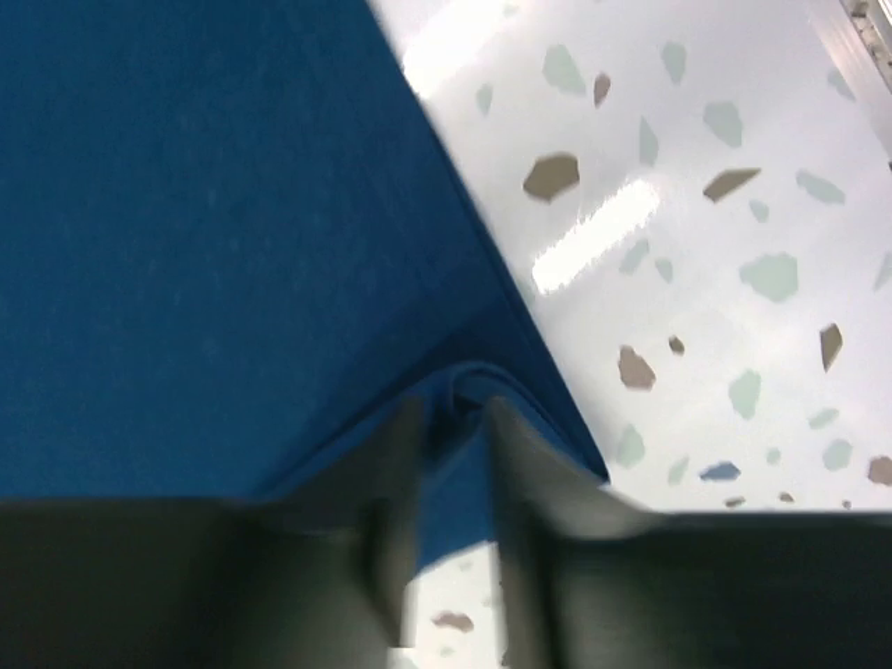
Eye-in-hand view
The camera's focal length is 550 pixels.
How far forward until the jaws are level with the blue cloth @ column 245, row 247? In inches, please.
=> 3 inches
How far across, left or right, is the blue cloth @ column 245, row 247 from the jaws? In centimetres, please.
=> left by 7 centimetres
